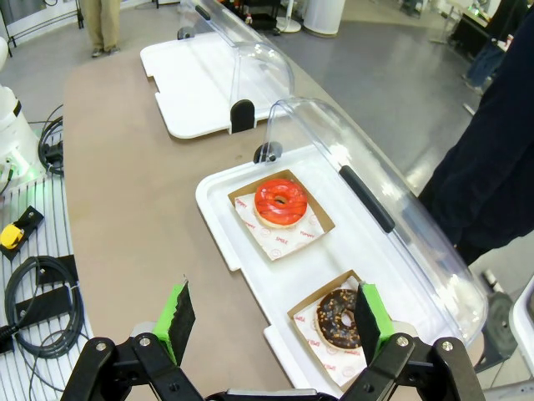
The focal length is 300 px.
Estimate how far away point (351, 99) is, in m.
2.352
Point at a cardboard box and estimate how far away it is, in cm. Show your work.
Pixel: (325, 221)
Opposite edges: (259, 179), (304, 246)
Apparent size = sqrt((304 - 259)^2 + (246 - 179)^2) = 81 px
Real size ≈ 14.1 cm
Distance = focal length * real size / apparent size = 300 * 14.1 / 81 = 52.2 cm
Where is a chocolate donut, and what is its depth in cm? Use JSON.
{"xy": [342, 336], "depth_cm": 39.3}
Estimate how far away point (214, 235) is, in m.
0.468
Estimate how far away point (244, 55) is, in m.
0.517
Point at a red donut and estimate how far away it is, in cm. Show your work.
Pixel: (280, 200)
Opposite edges: (254, 203), (307, 203)
Apparent size = 307 - 254 = 53 px
Real size ≈ 8.9 cm
Distance = focal length * real size / apparent size = 300 * 8.9 / 53 = 50.4 cm
